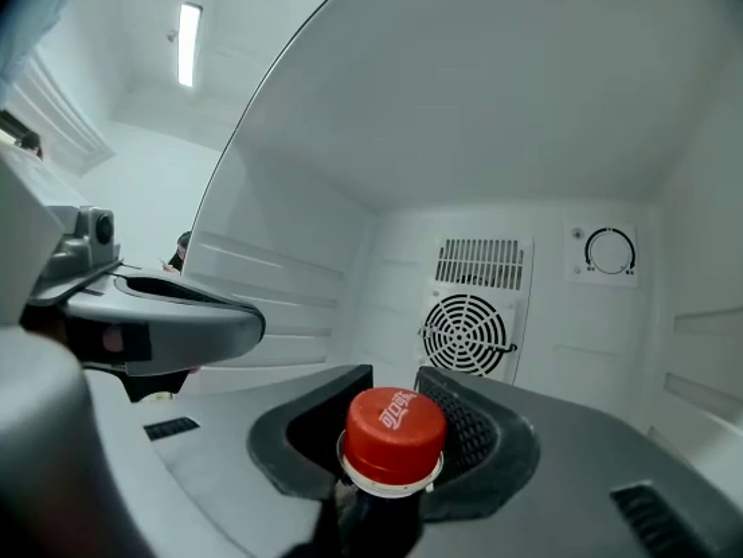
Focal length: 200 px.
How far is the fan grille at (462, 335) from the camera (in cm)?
19.3
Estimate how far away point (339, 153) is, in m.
0.167
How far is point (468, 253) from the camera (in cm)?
20.7
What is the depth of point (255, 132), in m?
0.146
